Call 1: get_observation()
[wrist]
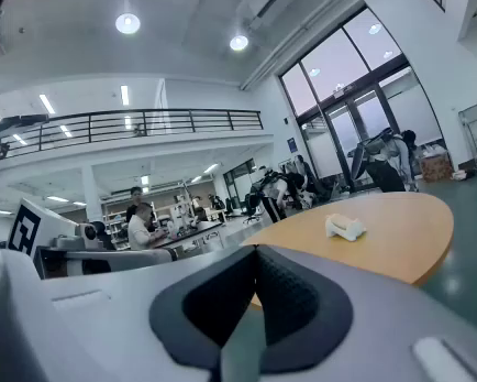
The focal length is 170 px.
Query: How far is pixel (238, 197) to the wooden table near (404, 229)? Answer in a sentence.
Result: The direct distance between pixel (238, 197) and the wooden table near (404, 229) works out to 681.3 cm.
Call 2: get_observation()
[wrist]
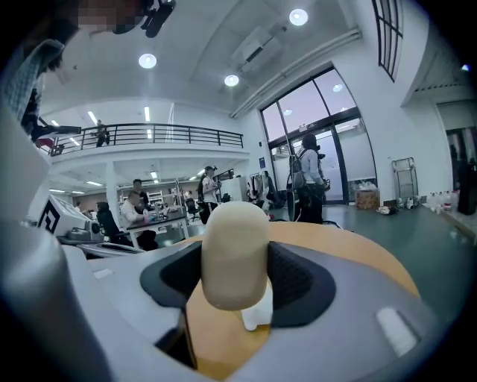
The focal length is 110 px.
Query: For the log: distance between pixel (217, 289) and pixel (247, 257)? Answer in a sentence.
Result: The direct distance between pixel (217, 289) and pixel (247, 257) works out to 3.5 cm.
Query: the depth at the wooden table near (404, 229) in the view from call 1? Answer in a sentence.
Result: The wooden table near (404, 229) in the view from call 1 sits 39.0 cm from the camera.
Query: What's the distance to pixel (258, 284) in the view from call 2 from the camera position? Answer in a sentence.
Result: In camera coordinates, pixel (258, 284) in the view from call 2 has a depth of 7.7 cm.
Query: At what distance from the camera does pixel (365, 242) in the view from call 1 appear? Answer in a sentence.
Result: Seen from the camera, pixel (365, 242) in the view from call 1 lies at a depth of 46.6 cm.
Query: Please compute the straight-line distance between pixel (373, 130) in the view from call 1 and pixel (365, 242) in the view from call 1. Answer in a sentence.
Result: The distance separating pixel (373, 130) in the view from call 1 and pixel (365, 242) in the view from call 1 is roughly 424.7 cm.
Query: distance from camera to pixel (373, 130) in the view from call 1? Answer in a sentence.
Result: The image puts pixel (373, 130) in the view from call 1 at a depth of 312.0 cm.
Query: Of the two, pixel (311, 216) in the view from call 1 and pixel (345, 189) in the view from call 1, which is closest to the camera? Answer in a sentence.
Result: Checking pixel (311, 216) in the view from call 1 against pixel (345, 189) in the view from call 1, the one with less depth is pixel (311, 216) in the view from call 1.
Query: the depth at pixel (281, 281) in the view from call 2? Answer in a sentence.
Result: The camera is separated from pixel (281, 281) in the view from call 2 by 6.4 cm.
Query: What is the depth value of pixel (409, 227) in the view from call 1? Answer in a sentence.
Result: The distance from the camera to pixel (409, 227) in the view from call 1 is 38.4 cm.
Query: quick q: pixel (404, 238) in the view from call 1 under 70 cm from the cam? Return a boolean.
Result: true
